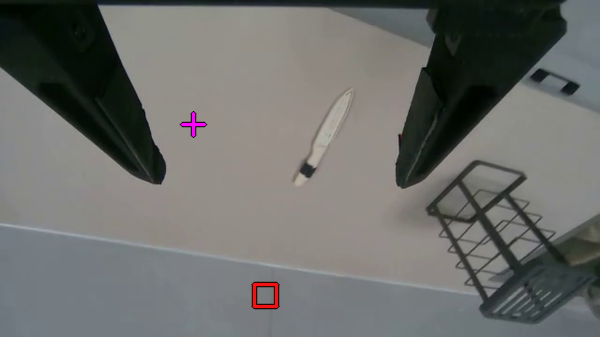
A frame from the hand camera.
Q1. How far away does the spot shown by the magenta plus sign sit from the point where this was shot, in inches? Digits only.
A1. 18.2

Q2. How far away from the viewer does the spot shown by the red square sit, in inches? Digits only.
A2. 27.3

